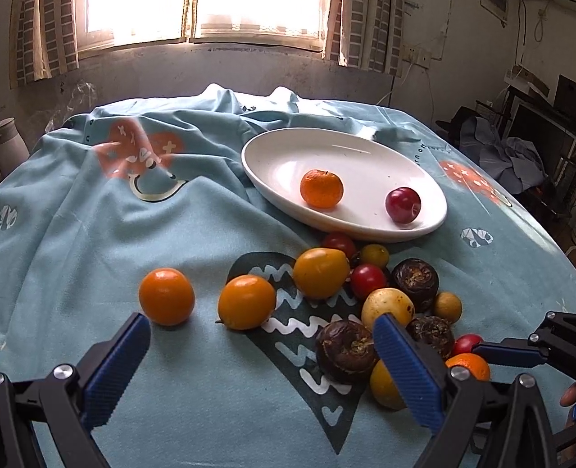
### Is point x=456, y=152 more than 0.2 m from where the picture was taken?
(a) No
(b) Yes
(b) Yes

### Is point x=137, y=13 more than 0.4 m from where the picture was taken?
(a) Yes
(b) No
(a) Yes

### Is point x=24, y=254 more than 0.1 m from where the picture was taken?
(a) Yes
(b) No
(a) Yes

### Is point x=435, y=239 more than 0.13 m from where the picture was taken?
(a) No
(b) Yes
(b) Yes

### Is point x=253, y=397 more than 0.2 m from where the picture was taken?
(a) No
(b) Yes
(a) No

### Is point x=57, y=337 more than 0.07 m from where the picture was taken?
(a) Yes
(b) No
(a) Yes

